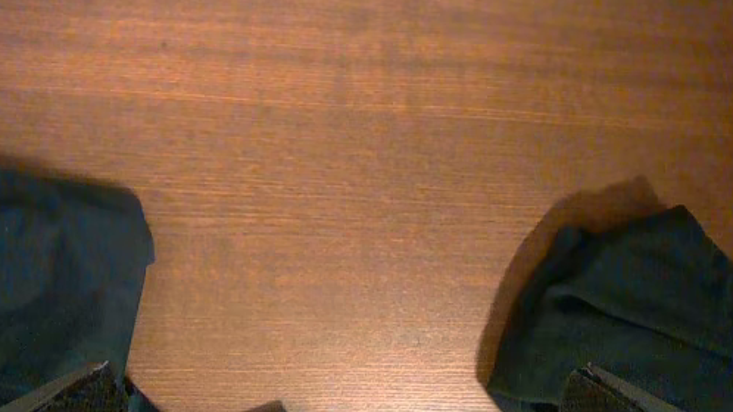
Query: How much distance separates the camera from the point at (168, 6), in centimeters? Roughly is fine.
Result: 37 cm from the camera.
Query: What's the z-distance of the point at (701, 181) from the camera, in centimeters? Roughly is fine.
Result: About 46 cm from the camera.
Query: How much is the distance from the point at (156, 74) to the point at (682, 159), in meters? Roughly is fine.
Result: I'd say 0.47 m.
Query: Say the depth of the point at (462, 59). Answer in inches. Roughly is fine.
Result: 16 in.
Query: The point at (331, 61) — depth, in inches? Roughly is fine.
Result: 15 in or so.
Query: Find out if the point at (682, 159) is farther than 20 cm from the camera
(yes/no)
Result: yes
